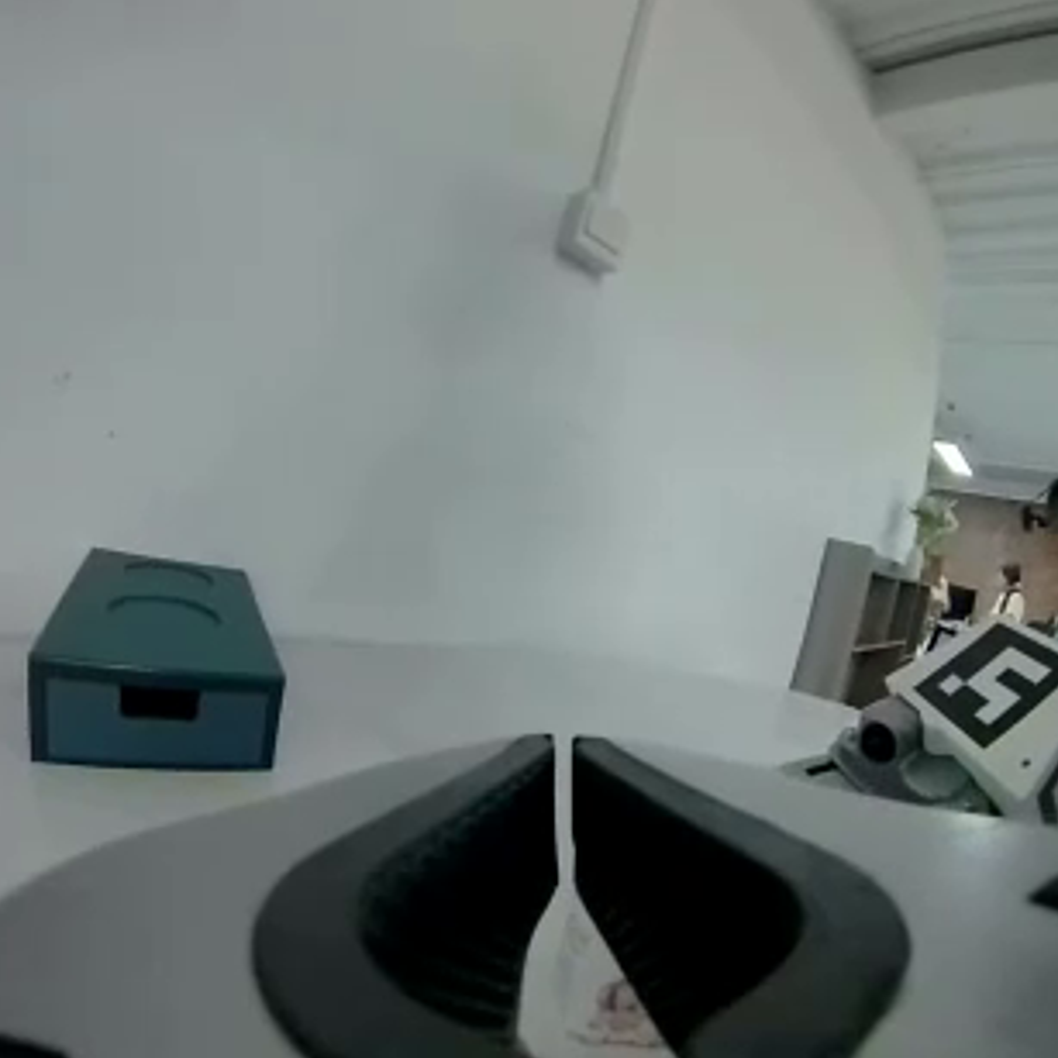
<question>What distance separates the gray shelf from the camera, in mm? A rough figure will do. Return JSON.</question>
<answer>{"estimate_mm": 1384}</answer>
